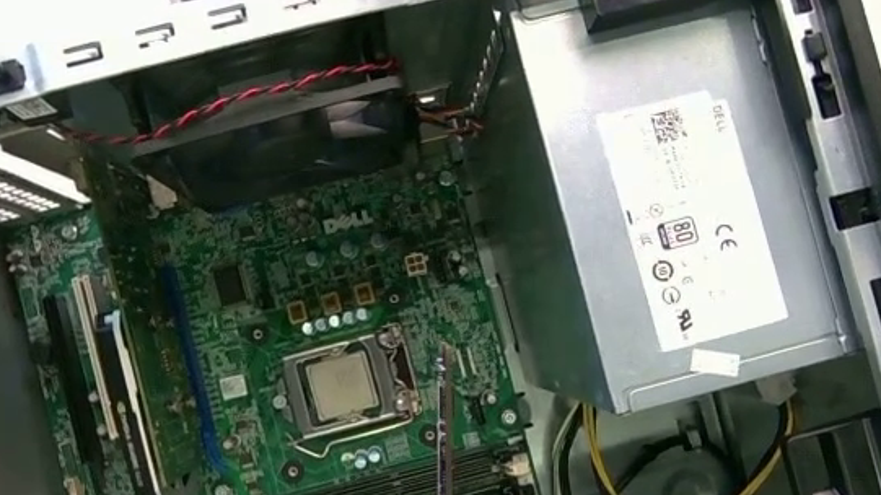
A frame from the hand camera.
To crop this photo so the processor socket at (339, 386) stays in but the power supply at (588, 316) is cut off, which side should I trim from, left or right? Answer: Right
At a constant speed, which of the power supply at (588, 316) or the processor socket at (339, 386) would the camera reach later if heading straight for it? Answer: The processor socket
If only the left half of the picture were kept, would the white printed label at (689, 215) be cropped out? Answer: Yes
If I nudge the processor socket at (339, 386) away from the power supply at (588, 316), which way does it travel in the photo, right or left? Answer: Left
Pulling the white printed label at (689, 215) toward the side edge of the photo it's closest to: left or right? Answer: Right
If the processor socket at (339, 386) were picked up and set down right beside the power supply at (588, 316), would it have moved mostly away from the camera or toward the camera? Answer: Toward the camera
